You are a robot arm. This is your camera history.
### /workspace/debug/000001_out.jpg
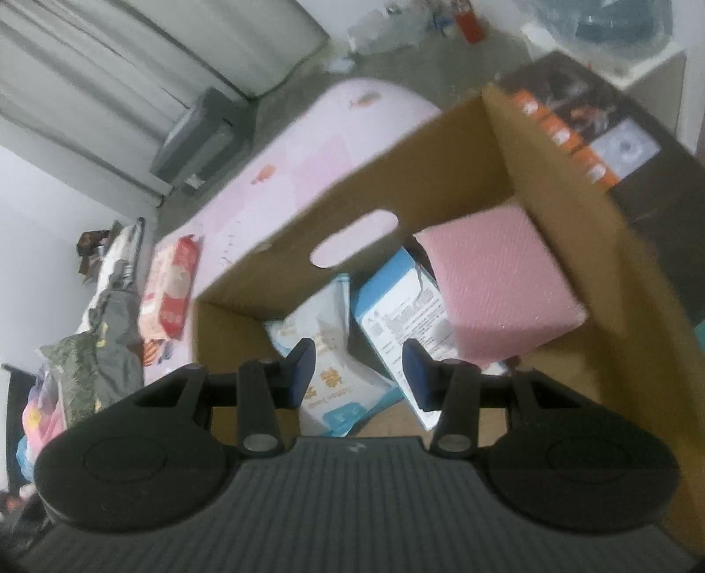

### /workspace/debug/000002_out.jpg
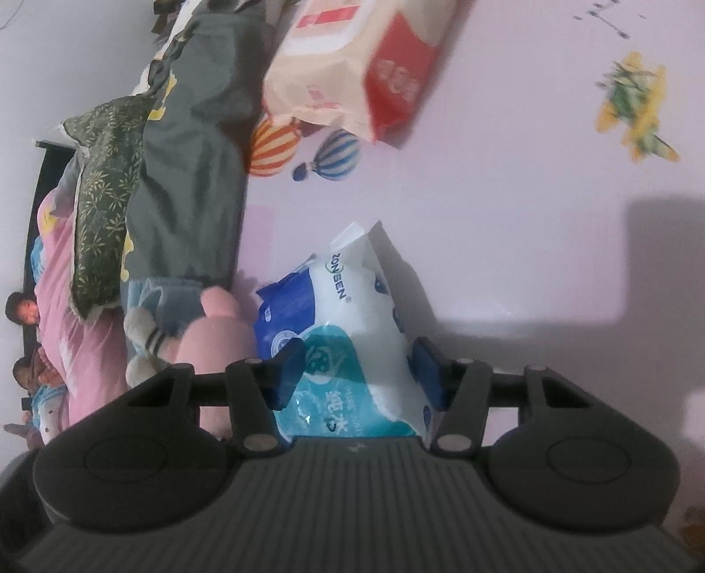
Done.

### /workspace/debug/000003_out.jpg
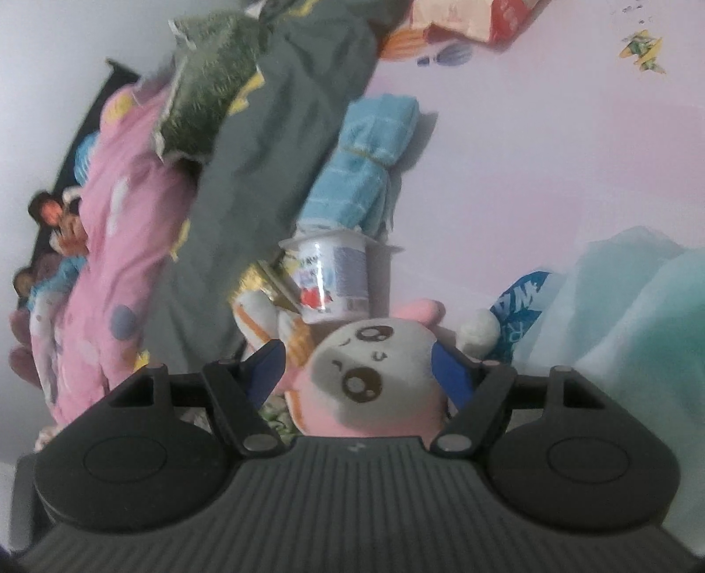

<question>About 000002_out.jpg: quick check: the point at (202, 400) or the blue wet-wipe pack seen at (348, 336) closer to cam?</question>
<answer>the point at (202, 400)</answer>
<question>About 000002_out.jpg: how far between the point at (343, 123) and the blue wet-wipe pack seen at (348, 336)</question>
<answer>about 5.2 in</answer>
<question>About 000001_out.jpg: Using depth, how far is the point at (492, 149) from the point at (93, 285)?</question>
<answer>about 136.4 in</answer>
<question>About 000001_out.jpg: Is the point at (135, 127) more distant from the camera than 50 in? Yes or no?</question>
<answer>yes</answer>
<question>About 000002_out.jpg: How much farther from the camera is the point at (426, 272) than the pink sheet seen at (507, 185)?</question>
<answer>about 0.9 in</answer>
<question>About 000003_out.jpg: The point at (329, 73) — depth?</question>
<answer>about 12.5 in</answer>
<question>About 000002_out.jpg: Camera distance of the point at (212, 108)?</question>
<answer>about 9.5 in</answer>
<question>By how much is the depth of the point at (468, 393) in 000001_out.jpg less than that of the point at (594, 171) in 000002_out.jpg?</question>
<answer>1.4 in</answer>
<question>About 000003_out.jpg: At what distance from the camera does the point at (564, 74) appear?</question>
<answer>about 7.4 in</answer>
